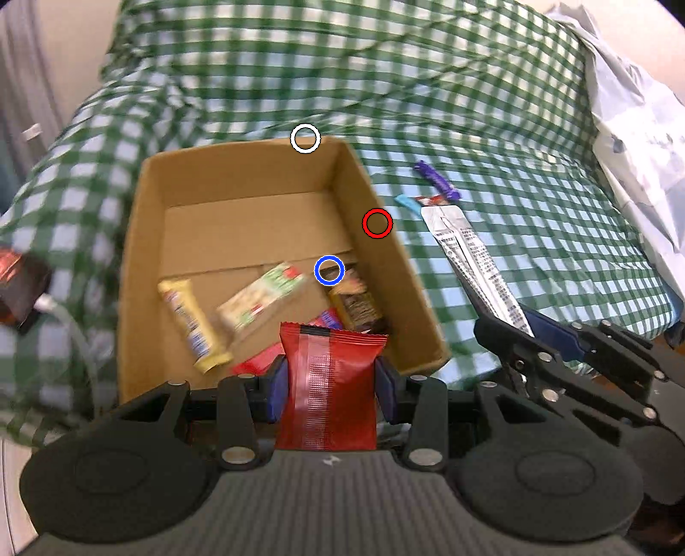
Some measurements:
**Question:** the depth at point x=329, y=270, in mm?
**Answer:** Roughly 405 mm from the viewpoint.

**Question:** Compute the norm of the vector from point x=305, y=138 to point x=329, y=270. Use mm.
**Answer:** Best guess: 193 mm.

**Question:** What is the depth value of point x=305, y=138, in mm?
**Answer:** About 417 mm.

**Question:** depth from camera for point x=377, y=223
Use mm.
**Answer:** Estimated at 365 mm.

